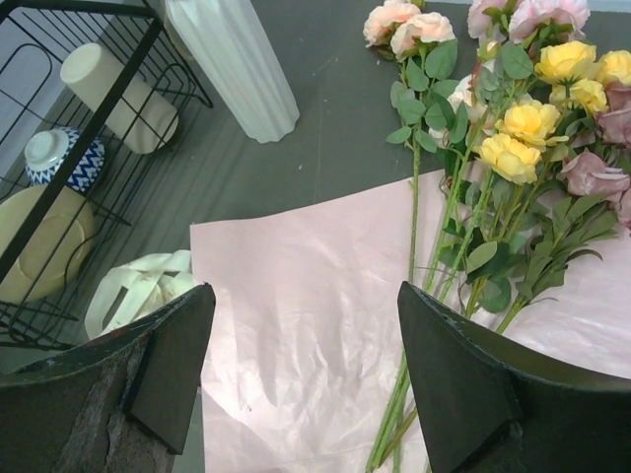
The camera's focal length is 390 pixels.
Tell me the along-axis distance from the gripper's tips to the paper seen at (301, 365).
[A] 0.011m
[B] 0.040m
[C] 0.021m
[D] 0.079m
D
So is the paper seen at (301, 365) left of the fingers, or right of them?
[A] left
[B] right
A
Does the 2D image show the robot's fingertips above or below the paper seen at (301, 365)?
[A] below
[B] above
B
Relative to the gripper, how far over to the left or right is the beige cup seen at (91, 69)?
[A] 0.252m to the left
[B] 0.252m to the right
A
